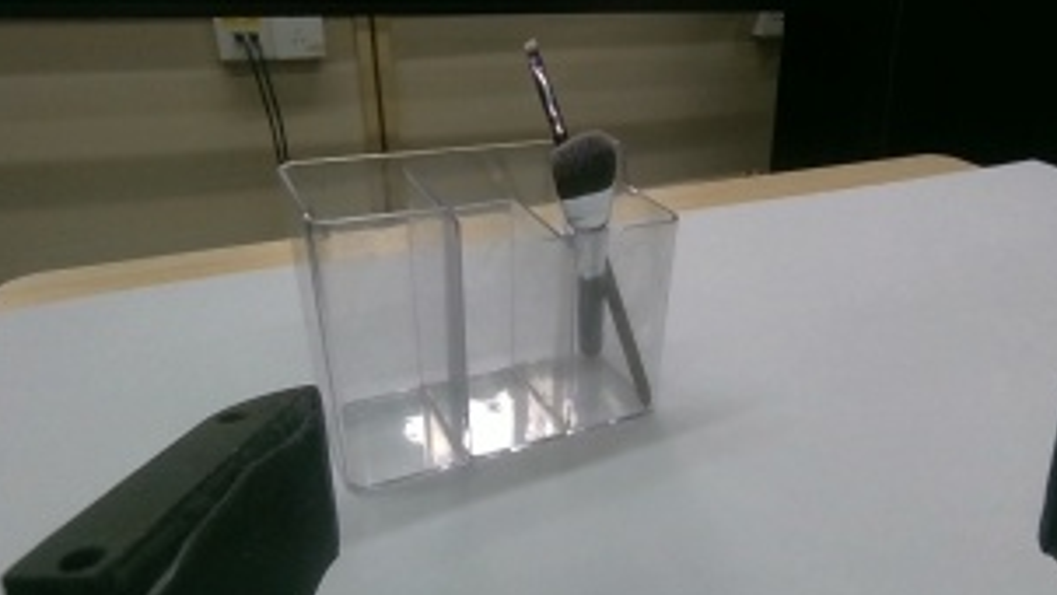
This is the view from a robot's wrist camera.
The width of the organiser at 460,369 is 0.13 m.
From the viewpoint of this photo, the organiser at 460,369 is 0.26 m away.
